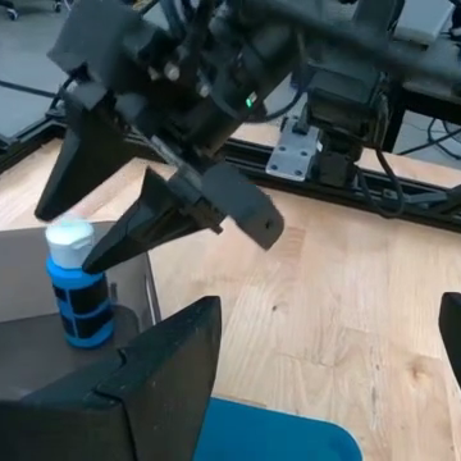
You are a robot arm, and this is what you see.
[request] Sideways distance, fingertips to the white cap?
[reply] Something like 148 millimetres left.
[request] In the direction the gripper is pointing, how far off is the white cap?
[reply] I'd say 145 millimetres.
